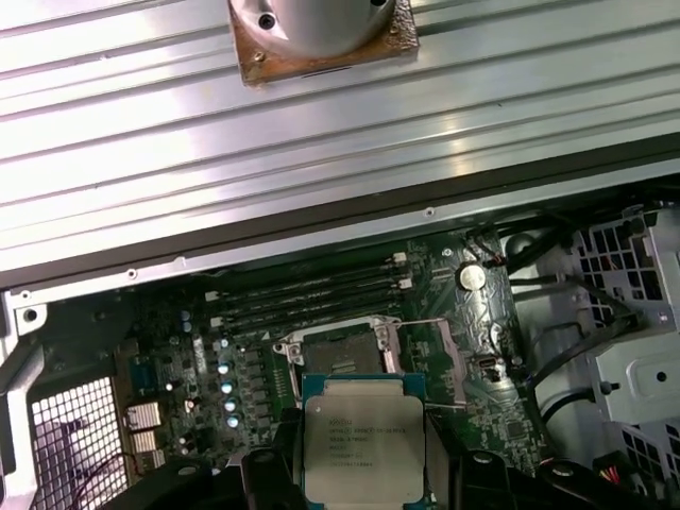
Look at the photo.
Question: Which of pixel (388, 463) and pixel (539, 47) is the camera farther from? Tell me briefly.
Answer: Measured from the camera, the farther of pixel (388, 463) and pixel (539, 47) is pixel (539, 47).

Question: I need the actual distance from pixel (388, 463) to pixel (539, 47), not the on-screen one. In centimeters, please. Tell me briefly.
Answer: Pixel (539, 47) lies at a distance from pixel (388, 463) of about 38.1 cm.

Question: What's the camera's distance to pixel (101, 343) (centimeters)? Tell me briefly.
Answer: Pixel (101, 343) has a depth from the camera of 26.2 cm.

